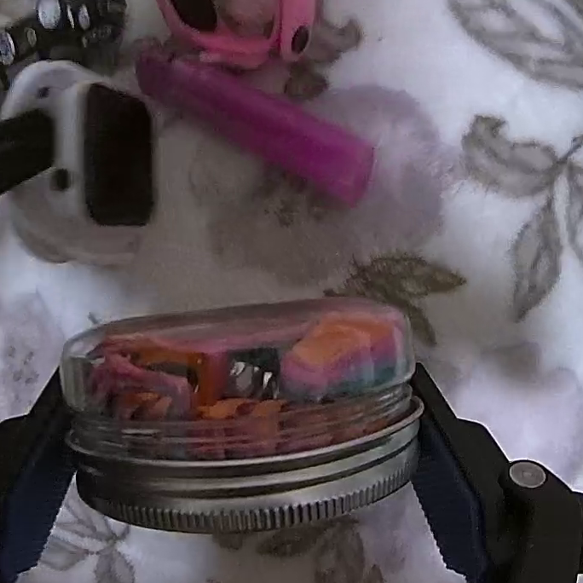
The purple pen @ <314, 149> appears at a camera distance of 13 centimetres.
